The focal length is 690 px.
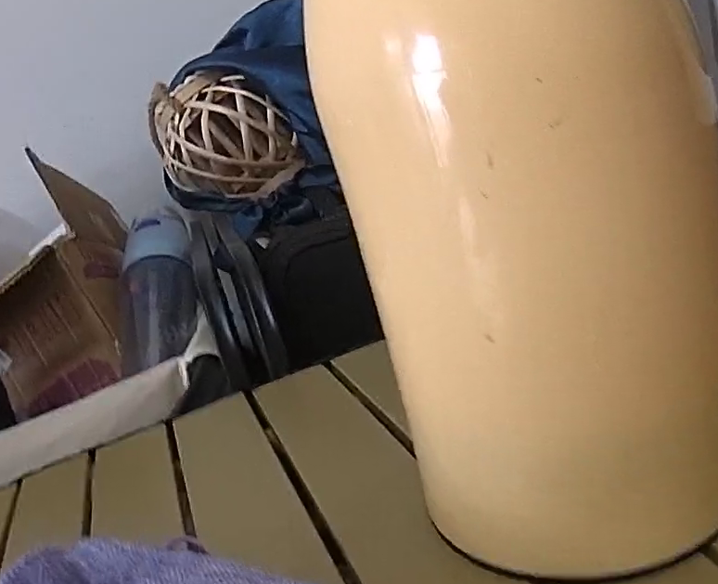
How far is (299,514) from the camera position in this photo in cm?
31.3

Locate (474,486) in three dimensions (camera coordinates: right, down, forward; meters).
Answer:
(0.041, 0.067, 0.233)

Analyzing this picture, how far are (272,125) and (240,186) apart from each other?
0.295ft

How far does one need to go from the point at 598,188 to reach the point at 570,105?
0.079 feet

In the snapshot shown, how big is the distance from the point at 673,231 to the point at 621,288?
0.025 m

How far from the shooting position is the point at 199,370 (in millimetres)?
526

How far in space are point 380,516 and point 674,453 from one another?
13.9 cm

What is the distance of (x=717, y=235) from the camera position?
20.3cm

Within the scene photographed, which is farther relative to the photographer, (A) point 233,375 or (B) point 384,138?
(A) point 233,375

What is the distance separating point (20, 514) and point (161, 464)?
10.3 centimetres

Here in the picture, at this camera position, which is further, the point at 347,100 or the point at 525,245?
the point at 347,100

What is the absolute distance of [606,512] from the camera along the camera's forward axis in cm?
21.0

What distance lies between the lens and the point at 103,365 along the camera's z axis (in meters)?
0.606

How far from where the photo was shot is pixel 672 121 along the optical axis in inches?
7.38

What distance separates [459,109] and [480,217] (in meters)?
0.031

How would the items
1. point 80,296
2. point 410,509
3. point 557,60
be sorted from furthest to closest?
point 80,296, point 410,509, point 557,60

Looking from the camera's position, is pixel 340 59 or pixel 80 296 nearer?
pixel 340 59

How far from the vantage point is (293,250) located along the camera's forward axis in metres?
0.739

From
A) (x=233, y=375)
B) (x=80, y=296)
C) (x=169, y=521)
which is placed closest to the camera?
(x=169, y=521)

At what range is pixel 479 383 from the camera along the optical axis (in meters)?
0.215

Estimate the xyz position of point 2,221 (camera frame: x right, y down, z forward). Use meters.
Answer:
(-0.457, -0.113, 0.820)

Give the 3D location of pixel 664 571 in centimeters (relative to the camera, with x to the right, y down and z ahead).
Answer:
(11.2, 9.1, 21.4)

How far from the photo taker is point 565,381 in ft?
0.658
